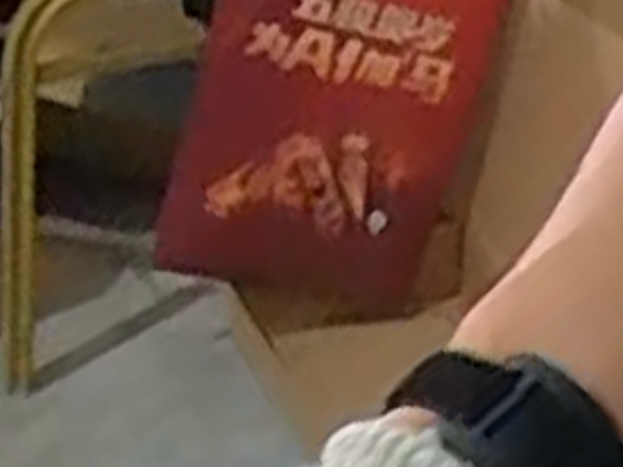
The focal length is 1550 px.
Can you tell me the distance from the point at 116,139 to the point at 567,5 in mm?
440

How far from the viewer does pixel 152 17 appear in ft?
4.466

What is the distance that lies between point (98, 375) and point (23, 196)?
0.173m

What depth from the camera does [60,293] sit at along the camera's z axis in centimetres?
145.2

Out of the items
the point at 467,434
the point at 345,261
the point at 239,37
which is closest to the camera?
the point at 467,434

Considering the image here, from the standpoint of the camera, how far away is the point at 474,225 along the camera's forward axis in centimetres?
150.3

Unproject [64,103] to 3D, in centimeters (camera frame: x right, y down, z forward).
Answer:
(-21.0, -11.1, 134.4)

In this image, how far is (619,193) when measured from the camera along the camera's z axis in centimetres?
41.0

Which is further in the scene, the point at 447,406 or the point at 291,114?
the point at 291,114

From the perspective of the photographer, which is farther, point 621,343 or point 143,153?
point 143,153

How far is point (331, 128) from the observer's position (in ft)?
4.552

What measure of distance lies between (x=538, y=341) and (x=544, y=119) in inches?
44.15

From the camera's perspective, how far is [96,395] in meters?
1.394

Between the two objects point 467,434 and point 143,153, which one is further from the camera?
point 143,153

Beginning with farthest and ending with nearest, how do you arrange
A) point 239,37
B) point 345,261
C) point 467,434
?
point 345,261 > point 239,37 > point 467,434

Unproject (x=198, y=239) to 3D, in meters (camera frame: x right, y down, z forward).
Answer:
(-0.100, 0.005, 1.383)

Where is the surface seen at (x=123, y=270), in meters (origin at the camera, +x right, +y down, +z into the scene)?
(-0.183, 0.037, 1.523)

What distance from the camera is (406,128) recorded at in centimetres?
142.0

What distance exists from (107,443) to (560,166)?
0.517m

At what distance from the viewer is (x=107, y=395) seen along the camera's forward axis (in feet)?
4.583

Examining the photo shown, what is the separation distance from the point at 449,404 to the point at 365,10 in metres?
1.030

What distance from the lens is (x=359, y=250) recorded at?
144.1 centimetres

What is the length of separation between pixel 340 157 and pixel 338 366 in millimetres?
213
